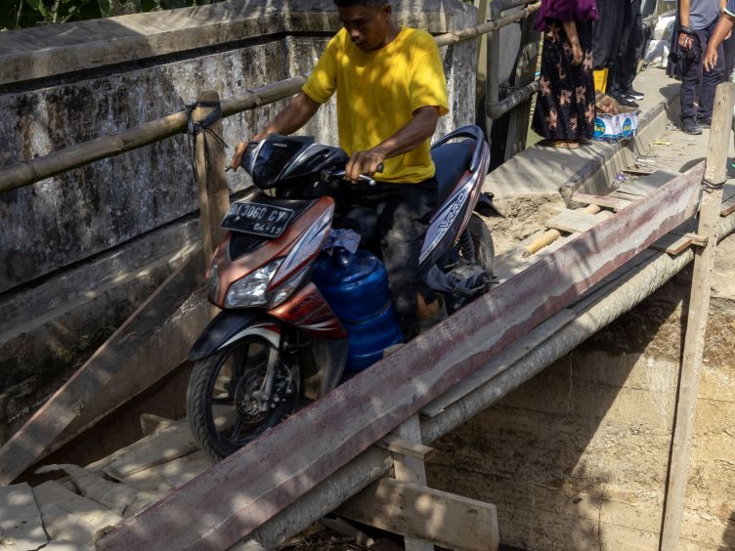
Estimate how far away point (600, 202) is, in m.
6.191
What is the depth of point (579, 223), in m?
5.938
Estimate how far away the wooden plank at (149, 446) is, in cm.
368.2
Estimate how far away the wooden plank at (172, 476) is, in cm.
353.5
